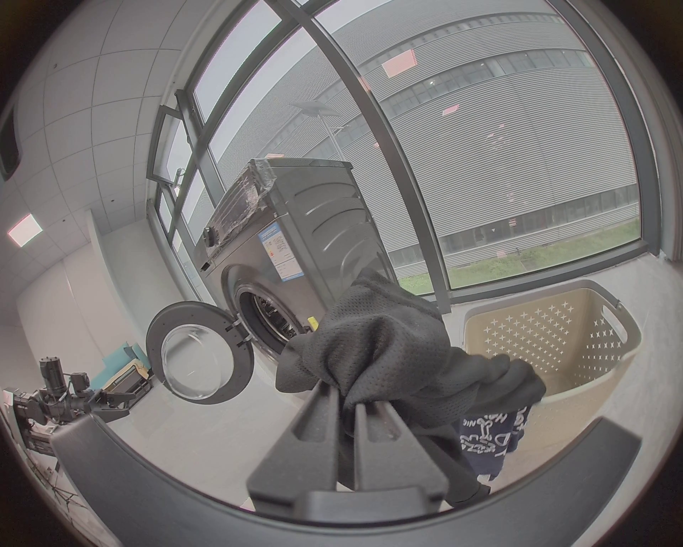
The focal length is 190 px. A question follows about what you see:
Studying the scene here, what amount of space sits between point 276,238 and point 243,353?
0.555m

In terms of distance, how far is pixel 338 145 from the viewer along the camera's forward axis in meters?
0.896

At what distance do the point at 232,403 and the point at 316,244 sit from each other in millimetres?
1228

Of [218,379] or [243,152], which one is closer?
[218,379]

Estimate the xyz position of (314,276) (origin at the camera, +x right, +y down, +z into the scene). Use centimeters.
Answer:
(-5.1, 0.7, 34.1)

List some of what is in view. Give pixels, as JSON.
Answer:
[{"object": "blue garment", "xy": [490, 441]}]

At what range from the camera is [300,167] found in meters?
0.367

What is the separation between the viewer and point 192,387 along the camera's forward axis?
1.780 ft

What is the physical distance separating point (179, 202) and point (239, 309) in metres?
2.730

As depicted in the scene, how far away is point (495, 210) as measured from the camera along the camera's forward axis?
0.700m

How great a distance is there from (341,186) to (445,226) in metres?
0.637

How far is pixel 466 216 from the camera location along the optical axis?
77.9 centimetres

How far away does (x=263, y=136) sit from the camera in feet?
3.581

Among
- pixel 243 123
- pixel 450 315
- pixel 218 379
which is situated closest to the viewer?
pixel 218 379

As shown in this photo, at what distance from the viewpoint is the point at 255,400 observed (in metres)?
0.884

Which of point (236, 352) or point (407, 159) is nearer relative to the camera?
point (236, 352)

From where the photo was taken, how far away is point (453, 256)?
0.903 metres

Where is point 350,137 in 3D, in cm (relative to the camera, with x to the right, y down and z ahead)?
(4.4, -71.6, 84.5)
